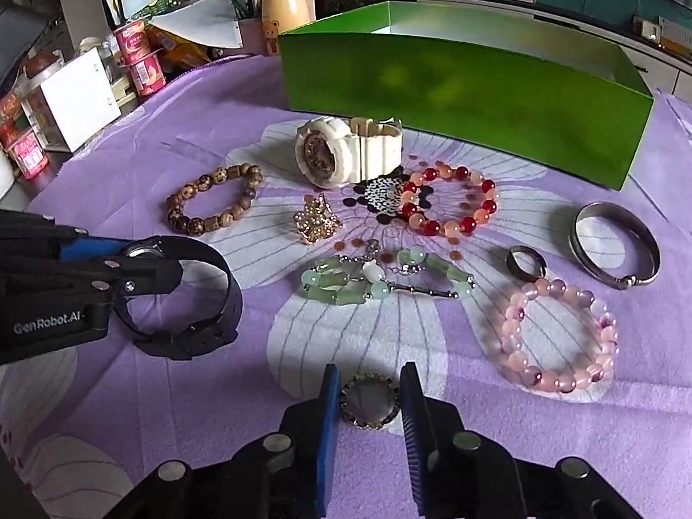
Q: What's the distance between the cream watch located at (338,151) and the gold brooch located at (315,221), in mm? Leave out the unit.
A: 40
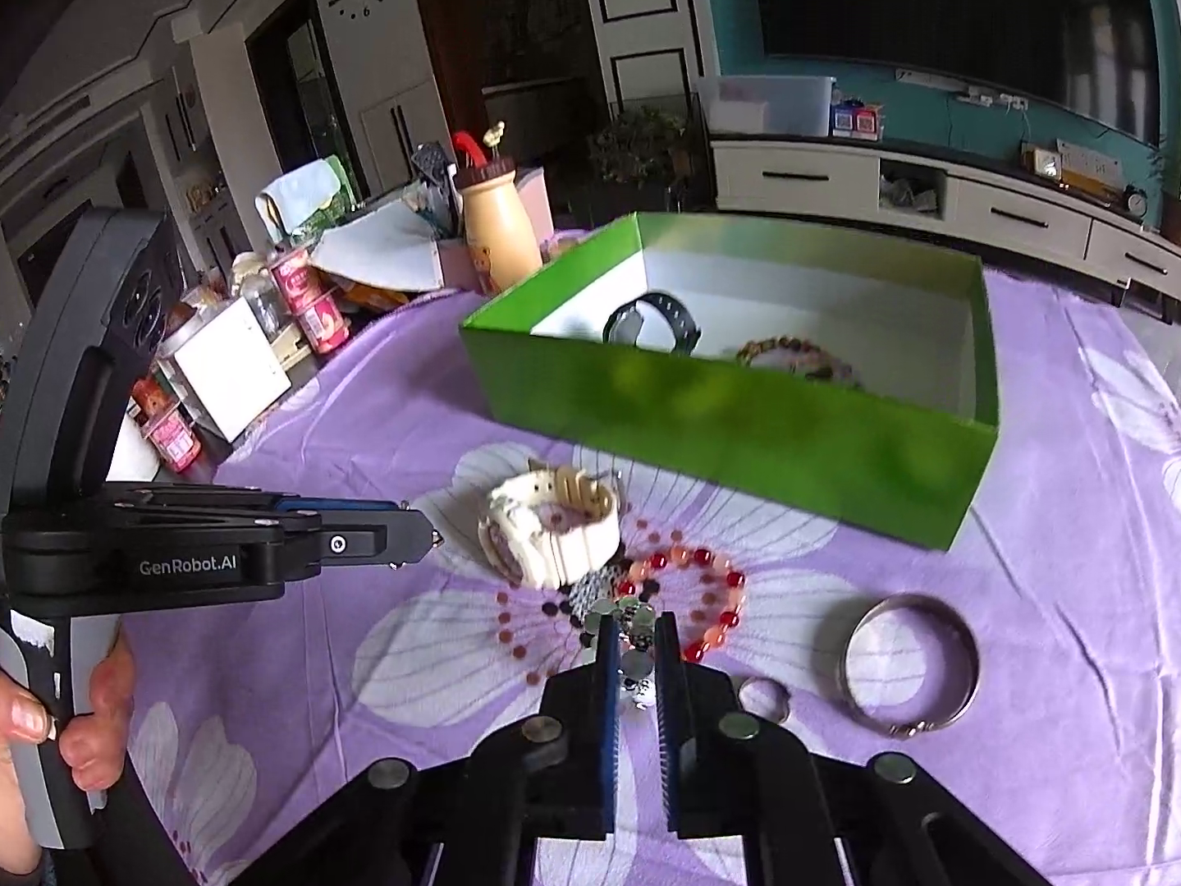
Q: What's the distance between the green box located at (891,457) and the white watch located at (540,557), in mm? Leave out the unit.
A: 147
